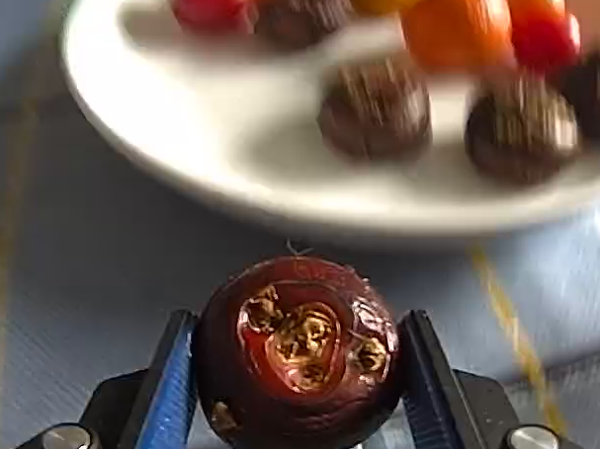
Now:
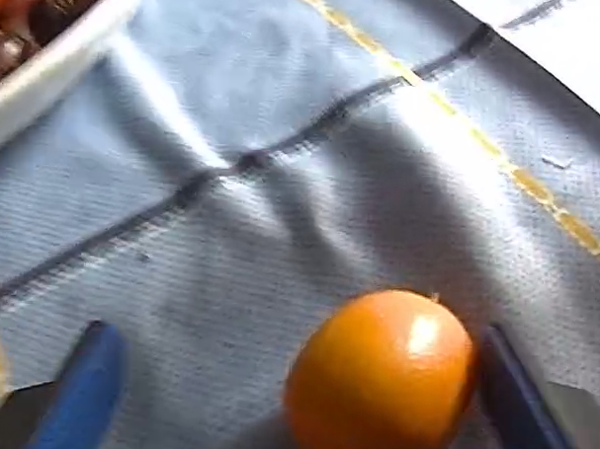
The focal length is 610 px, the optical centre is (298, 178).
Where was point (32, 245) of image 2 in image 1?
[579, 325]
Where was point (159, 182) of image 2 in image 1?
out of view
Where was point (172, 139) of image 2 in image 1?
out of view
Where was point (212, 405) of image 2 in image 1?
out of view
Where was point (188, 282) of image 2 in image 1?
out of view
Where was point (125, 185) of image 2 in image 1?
out of view
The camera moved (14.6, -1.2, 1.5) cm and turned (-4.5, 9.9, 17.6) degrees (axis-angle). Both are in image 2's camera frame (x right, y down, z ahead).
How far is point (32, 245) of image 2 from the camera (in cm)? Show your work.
Same point in image 1: (579, 325)
Lens distortion: too large to triangulate
Estimated depth ≈ 17.2 cm
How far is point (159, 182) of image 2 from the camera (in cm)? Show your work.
Same point in image 1: out of view, so can't triangulate
Estimated depth ≈ 18.3 cm
